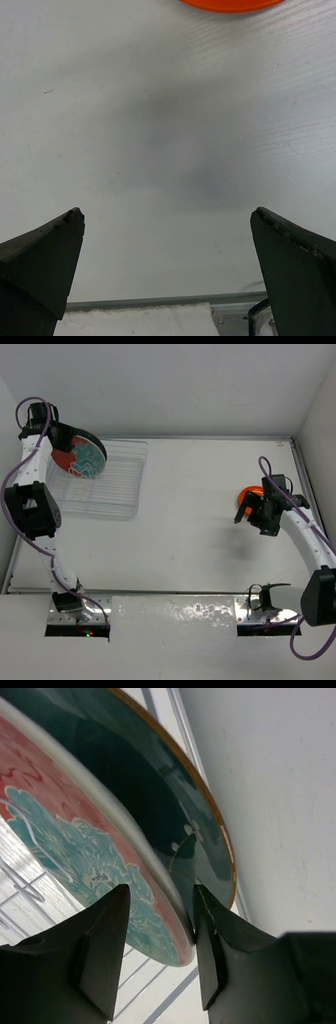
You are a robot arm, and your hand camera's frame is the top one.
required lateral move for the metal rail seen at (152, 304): Left
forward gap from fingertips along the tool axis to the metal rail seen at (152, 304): 1.0in
